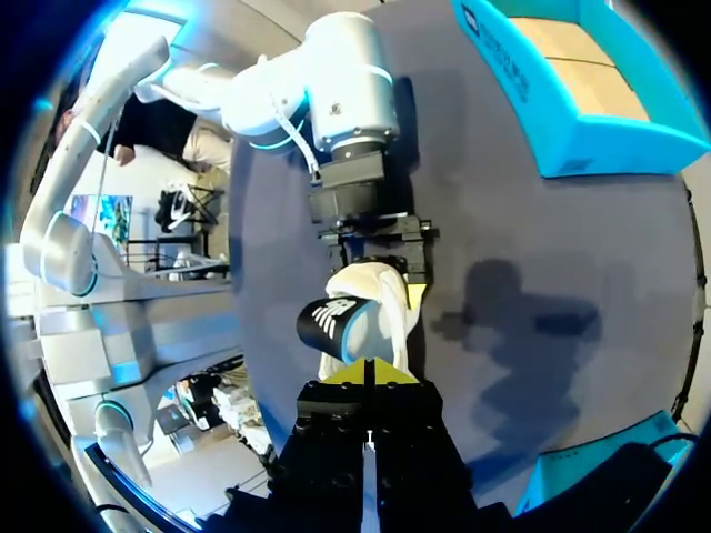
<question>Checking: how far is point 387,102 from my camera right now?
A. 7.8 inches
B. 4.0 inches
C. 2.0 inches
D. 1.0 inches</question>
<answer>A</answer>
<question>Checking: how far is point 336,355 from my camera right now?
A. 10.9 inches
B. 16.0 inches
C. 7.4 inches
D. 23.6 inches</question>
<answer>C</answer>
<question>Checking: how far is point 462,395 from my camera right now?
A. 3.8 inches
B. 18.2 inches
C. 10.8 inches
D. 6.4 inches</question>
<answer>C</answer>
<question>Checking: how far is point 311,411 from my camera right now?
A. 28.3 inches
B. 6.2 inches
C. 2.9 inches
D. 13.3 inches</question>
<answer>C</answer>
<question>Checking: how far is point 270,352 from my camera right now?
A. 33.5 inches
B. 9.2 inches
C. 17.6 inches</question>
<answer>C</answer>
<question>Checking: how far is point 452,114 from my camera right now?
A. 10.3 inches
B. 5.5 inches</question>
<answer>A</answer>
